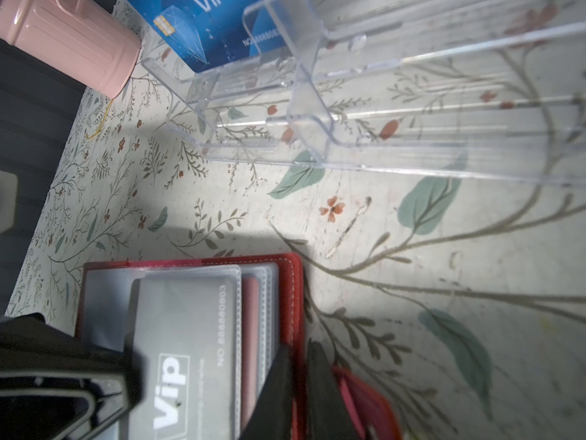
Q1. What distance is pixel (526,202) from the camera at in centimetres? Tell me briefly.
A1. Its depth is about 7.0 centimeters.

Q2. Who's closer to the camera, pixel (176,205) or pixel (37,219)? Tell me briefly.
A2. Pixel (176,205) is closer.

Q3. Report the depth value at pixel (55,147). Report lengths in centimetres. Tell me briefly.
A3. The camera is 49.3 centimeters from pixel (55,147).

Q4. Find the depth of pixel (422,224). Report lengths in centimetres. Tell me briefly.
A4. Pixel (422,224) sits about 8.6 centimeters away.

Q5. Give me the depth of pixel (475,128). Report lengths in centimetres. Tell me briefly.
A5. Roughly 8.2 centimeters from the viewpoint.

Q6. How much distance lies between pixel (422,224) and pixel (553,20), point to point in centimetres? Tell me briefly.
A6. roughly 7.1 centimeters

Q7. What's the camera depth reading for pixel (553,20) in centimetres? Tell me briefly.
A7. I'd say 7.4 centimeters.

